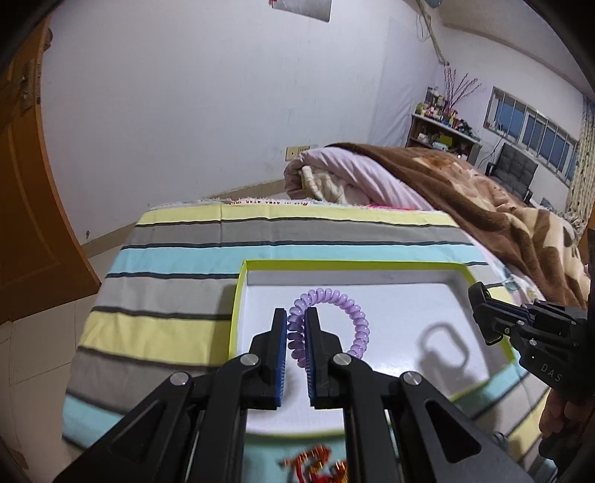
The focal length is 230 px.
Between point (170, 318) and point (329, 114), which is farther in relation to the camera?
point (329, 114)

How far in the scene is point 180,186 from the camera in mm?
1065

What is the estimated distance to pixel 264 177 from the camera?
1.347m

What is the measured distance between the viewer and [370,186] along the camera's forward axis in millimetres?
539

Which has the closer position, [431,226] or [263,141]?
[431,226]

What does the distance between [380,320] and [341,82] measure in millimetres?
1555

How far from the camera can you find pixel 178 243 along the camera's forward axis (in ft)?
0.875

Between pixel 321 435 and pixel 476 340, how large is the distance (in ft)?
0.675

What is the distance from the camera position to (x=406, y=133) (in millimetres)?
1889

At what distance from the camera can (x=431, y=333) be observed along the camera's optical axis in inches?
7.87

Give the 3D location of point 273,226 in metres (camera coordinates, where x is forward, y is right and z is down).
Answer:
(0.309, -0.028, -0.039)

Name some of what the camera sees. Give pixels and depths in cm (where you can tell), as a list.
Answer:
- purple spiral hair tie (350, 312)
- brown blanket (483, 193): 74.6 cm
- striped cloth (179, 260): 24.5 cm

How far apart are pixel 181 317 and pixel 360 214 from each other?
0.980 ft

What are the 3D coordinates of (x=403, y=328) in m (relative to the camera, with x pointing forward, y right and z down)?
(0.204, 0.111, 0.075)

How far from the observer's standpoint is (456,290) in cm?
24.6

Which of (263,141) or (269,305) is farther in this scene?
(263,141)

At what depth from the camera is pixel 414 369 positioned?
17.0cm

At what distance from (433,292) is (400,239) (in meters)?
0.106
